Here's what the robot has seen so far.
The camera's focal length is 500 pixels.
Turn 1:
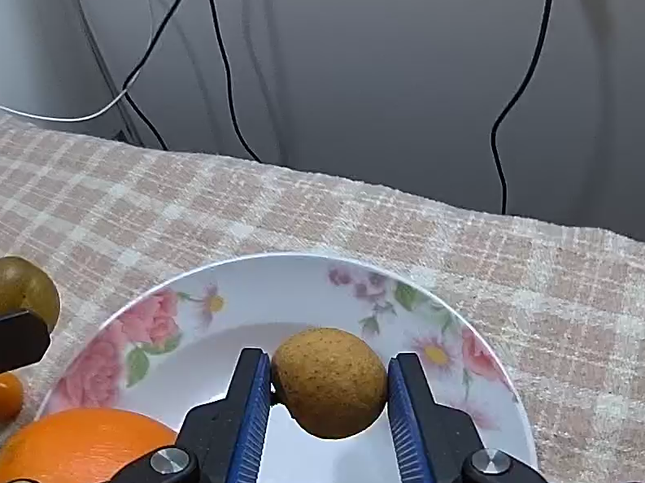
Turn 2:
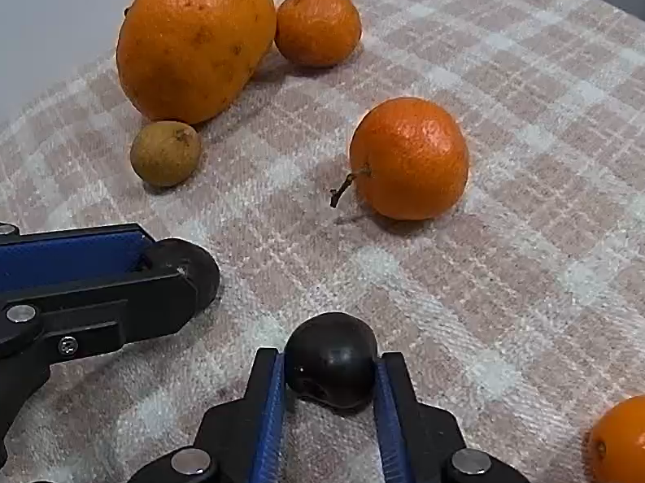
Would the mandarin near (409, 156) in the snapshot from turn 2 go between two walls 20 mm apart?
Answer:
no
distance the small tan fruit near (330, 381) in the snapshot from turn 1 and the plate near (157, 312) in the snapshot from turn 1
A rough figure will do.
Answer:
~108 mm
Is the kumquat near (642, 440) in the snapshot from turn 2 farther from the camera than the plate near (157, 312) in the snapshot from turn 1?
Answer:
no
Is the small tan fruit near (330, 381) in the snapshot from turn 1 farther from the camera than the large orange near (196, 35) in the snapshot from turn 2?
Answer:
no
